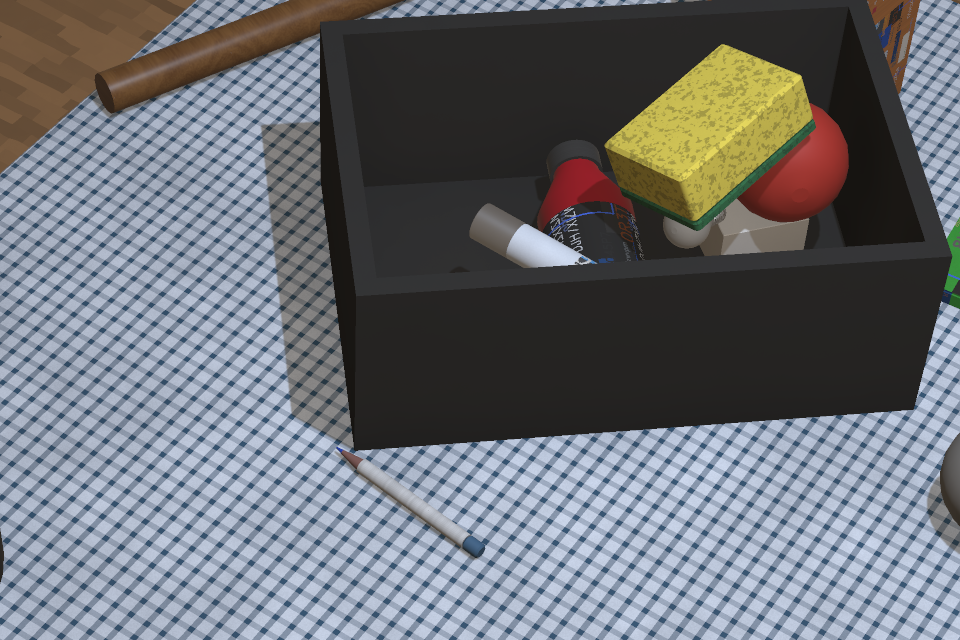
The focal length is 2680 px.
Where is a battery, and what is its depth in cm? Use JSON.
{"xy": [520, 240], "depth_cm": 140.1}
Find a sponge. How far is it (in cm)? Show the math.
Location: (710, 136)
Edges: (635, 201), (786, 69)
Size in pixels = √((786 − 635)² + (201 − 69)²) = 201 px
Real size ≈ 10.4 cm
Distance = focal length × real size ÷ size in pixels = 2680 × 10.4 ÷ 201 = 138.7 cm
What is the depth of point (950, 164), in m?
1.560
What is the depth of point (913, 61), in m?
1.618
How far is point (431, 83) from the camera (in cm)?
147.0
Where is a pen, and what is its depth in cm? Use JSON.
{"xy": [415, 504], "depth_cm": 136.8}
